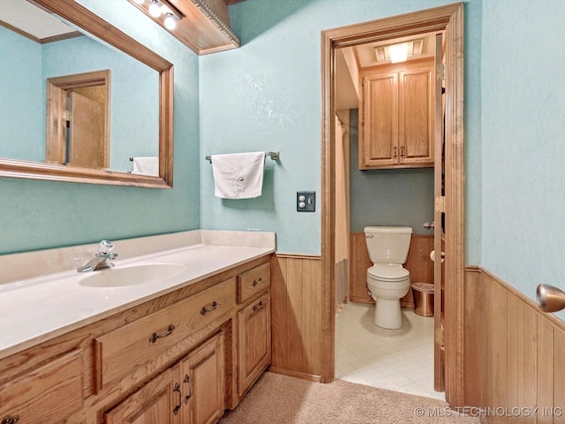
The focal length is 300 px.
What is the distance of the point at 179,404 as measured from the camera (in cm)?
109

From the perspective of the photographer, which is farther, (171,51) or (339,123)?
(339,123)

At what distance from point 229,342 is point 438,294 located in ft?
3.90

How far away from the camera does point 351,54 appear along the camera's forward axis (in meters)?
2.45

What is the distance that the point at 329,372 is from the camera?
1.78 meters

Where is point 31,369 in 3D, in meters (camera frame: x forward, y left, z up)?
(0.64, 0.55, -0.35)

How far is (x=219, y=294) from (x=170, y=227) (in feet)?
2.31

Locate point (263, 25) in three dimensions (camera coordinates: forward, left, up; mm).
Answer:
(1897, 123, 1195)

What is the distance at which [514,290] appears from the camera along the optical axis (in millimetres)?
1060

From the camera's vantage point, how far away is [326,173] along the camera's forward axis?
5.73 ft

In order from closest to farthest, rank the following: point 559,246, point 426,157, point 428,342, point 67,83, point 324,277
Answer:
point 559,246
point 67,83
point 324,277
point 428,342
point 426,157

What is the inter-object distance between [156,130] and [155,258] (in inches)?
28.8

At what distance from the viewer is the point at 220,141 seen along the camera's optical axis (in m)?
2.01

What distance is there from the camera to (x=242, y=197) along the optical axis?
6.15ft

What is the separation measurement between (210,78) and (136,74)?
57 centimetres

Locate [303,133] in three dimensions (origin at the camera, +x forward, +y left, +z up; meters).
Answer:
(1.81, -0.13, 0.48)

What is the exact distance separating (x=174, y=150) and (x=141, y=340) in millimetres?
1230

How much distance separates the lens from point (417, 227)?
2999mm

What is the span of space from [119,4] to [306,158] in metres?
1.25

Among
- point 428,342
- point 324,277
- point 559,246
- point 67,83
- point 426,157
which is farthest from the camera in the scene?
point 426,157

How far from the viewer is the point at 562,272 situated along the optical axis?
0.75 metres

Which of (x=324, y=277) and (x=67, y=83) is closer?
(x=67, y=83)

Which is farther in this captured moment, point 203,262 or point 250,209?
point 250,209
